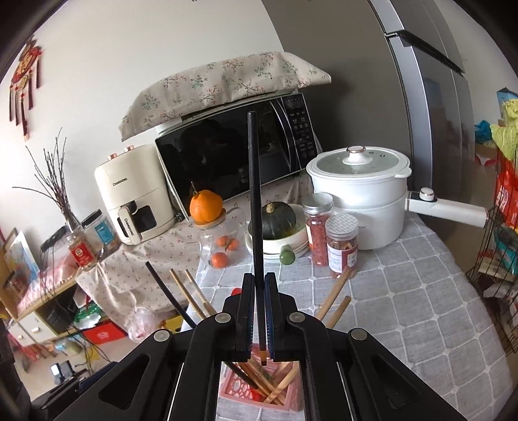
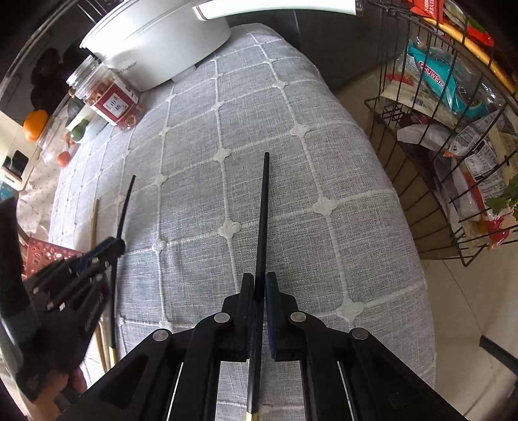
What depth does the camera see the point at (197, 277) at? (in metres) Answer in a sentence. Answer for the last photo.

I'd say 0.144 m.

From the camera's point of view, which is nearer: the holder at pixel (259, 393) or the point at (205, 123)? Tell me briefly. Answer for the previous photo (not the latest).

The holder at pixel (259, 393), I think.

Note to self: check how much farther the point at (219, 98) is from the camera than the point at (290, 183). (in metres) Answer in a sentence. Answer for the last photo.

The gap is 0.046 m.

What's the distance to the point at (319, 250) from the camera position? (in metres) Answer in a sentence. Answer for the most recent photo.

Its depth is about 0.124 m.

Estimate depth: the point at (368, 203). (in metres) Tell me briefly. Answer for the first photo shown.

Somewhere near 0.318 m.

